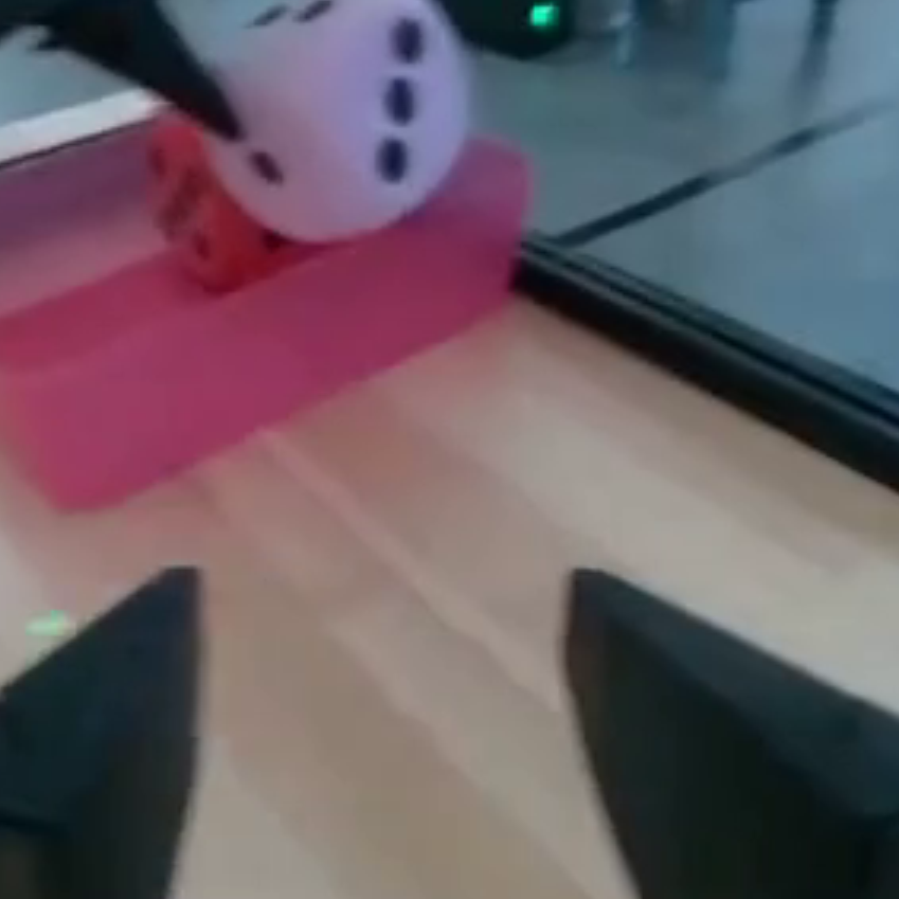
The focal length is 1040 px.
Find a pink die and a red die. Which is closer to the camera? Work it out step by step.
Pink die: at (344, 81), depth: about 37.8 cm
Red die: at (236, 252), depth: about 46.5 cm
Compare the depths: 37.8 < 46.5
Closer: pink die
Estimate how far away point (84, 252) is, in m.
0.549
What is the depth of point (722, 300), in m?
2.024
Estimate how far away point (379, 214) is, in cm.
40.0
